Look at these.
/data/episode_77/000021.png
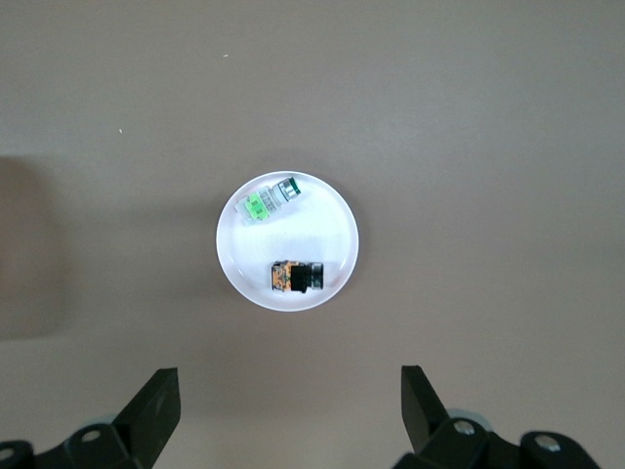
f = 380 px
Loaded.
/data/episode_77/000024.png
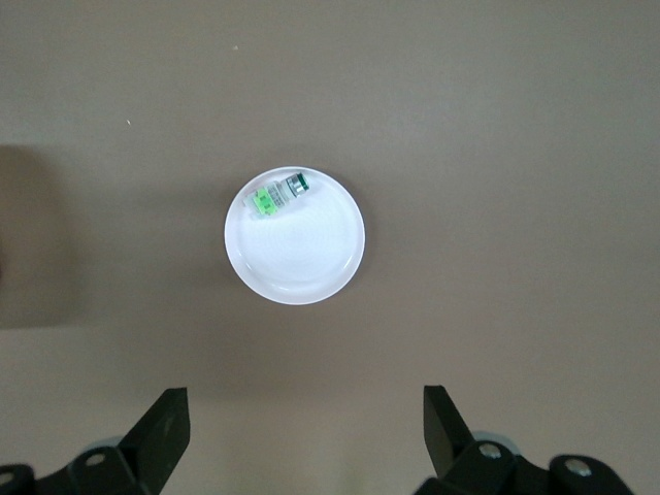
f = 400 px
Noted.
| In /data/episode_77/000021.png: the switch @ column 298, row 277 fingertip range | 13 inches |
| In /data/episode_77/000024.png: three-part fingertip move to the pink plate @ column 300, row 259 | 1 inch left, 0 inches up and 15 inches forward |
